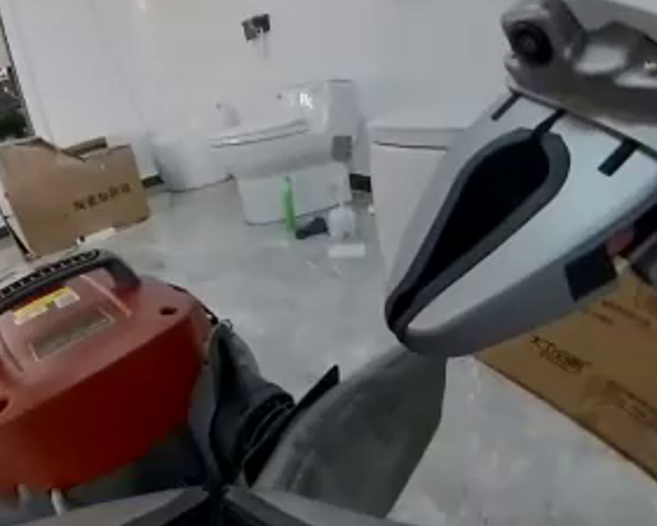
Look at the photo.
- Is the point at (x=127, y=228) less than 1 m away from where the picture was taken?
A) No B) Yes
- A
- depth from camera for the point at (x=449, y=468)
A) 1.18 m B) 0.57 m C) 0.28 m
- B
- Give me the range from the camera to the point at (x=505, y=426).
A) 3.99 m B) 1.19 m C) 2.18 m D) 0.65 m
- D
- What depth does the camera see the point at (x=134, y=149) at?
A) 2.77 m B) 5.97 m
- A
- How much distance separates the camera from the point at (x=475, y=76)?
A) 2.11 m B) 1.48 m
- B
